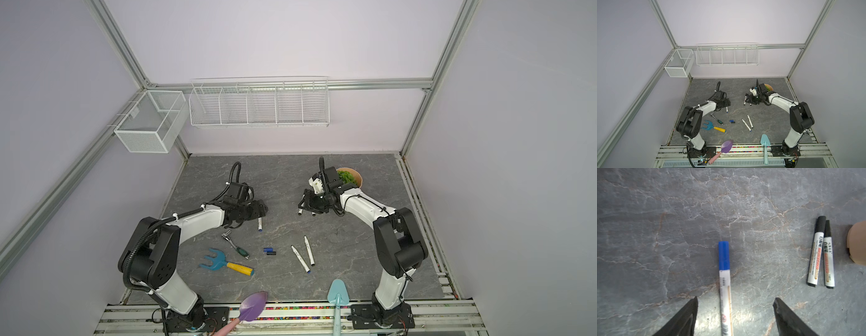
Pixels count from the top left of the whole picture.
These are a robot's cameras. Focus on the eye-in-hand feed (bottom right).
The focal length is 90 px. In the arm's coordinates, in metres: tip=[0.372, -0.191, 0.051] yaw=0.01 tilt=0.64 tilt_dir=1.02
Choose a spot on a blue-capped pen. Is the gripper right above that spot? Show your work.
Blue-capped pen: at (724, 278)
Spot straight below the gripper: (724, 295)
Offset right in the picture ≈ 0.000 m
Offset up in the picture ≈ 0.019 m
Picture right, in the arm's axes = (cos(yaw), sin(yaw)) = (cos(0.01), sin(0.01)) = (1.000, 0.010)
Picture up, in the arm's axes = (-sin(yaw), cos(yaw)) = (-0.010, 1.000)
Move = offset right × picture right + offset up × picture up = 0.000 × (1.000, 0.010) + 0.019 × (-0.010, 1.000) = (0.000, 0.019) m
New position = tip + move = (0.372, -0.191) + (0.000, 0.019) = (0.372, -0.172) m
Distance to move = √(0.000² + 0.019²) = 0.019 m
Lined up (within 0.02 m)? 0.019 < 0.02, so yes
